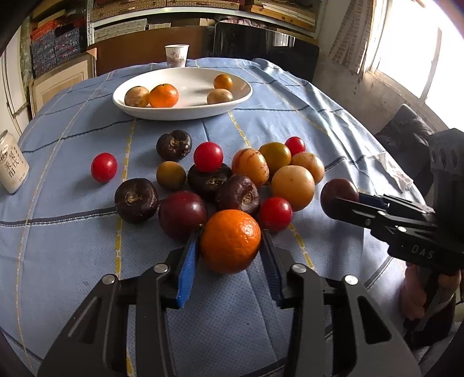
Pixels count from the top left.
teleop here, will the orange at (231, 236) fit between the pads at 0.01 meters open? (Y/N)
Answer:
N
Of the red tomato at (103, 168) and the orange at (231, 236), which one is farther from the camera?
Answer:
The red tomato
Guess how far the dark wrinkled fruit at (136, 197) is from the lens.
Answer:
13.9 centimeters
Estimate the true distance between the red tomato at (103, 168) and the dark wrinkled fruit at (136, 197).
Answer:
5.9 centimeters
